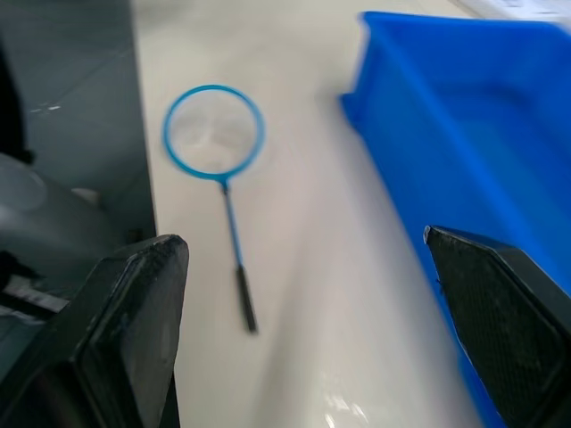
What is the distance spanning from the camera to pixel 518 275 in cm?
6.4

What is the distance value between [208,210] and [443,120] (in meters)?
0.163

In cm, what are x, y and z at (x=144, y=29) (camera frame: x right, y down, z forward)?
(-15.7, -20.3, 38.6)

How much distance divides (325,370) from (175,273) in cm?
14.5

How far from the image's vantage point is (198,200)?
254mm

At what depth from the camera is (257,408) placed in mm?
183

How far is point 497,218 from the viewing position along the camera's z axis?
0.163m

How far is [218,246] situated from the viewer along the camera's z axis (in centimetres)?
23.5

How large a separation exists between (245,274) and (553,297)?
7.15 inches

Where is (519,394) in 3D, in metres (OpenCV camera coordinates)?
(0.043, 0.034, 0.063)

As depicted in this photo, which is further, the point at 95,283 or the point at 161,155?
the point at 161,155

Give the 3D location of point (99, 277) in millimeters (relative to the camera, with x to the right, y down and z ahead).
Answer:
(-35, 13, 66)

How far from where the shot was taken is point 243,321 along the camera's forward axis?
20.8cm

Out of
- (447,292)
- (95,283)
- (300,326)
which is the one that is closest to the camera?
(95,283)

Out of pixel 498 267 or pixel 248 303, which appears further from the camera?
pixel 248 303

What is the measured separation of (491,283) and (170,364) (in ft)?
0.235

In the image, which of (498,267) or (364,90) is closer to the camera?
(498,267)

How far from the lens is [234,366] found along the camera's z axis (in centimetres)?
19.3

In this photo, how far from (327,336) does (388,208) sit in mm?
117

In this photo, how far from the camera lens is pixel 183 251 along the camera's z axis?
0.096 m

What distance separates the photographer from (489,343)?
71 mm

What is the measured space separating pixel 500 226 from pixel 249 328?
14.4 centimetres

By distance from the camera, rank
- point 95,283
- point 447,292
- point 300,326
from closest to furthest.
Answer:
1. point 95,283
2. point 447,292
3. point 300,326
